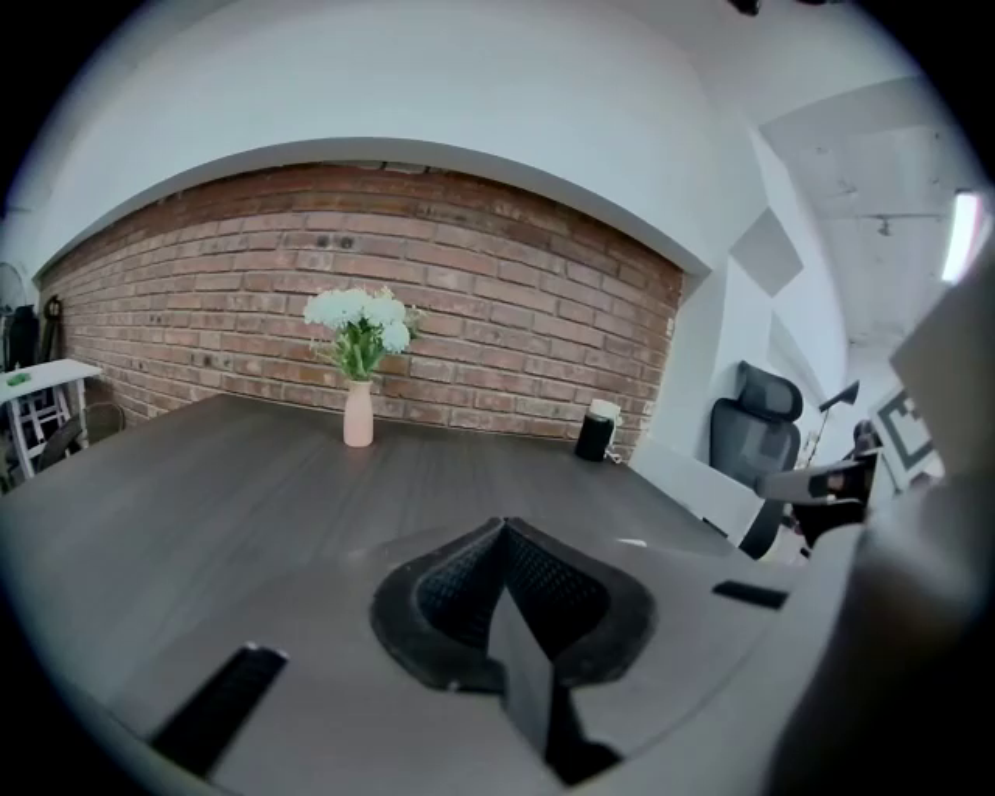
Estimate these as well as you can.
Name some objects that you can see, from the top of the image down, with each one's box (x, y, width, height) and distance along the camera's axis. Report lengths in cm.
white flower bouquet: [303, 288, 118, 94]; 32.6 cm
pink vase: [344, 381, 29, 67]; 41.1 cm
black cylindrical speaker: [575, 412, 39, 50]; 56.7 cm

